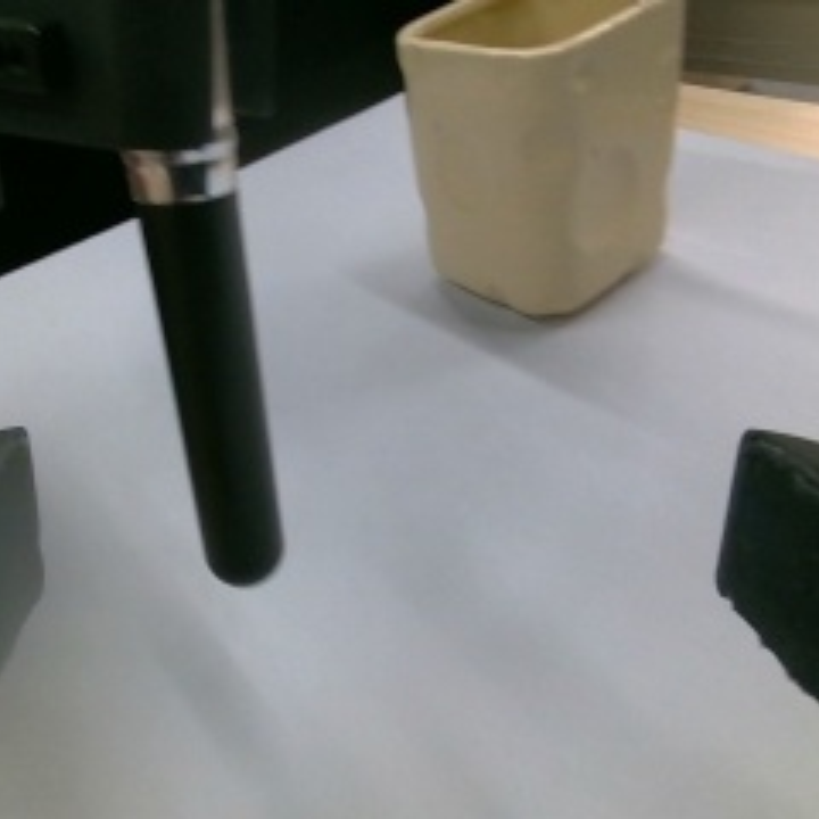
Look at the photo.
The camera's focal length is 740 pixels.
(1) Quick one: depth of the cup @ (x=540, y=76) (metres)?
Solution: Approximately 0.236 m.
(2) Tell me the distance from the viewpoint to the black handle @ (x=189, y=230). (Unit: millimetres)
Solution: Approximately 110 mm.
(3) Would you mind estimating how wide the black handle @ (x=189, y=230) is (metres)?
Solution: Approximately 0.014 m.
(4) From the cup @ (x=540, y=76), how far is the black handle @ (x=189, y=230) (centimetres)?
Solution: Approximately 17.4 cm.
